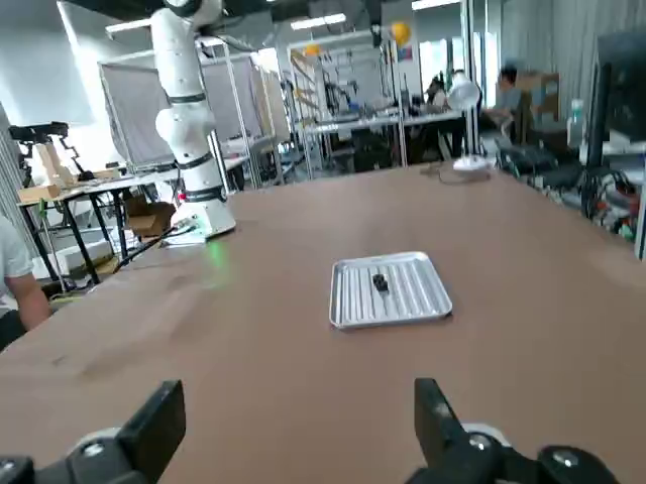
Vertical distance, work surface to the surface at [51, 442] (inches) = 0
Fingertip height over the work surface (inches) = 10
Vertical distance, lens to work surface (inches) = 14
